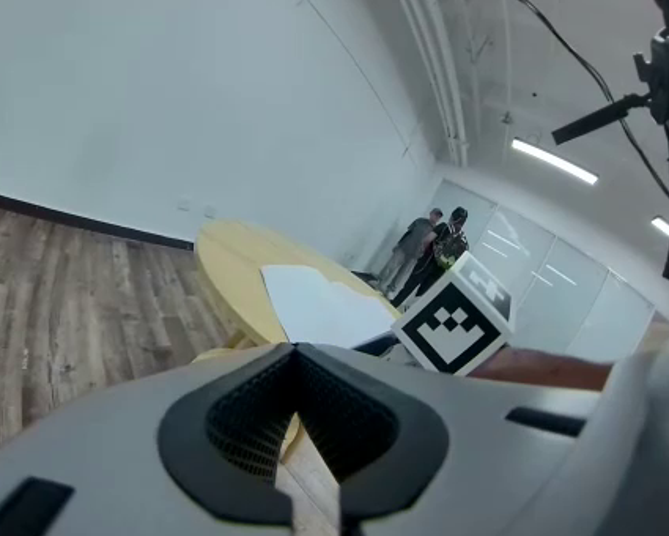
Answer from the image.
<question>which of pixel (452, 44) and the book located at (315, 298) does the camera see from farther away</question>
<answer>Between pixel (452, 44) and the book located at (315, 298), the object deeper in the scene is pixel (452, 44).</answer>
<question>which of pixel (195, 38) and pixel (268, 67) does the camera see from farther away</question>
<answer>Between pixel (195, 38) and pixel (268, 67), the object deeper in the scene is pixel (268, 67).</answer>
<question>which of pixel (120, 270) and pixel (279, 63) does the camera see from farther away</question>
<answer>Between pixel (120, 270) and pixel (279, 63), the object deeper in the scene is pixel (279, 63).</answer>
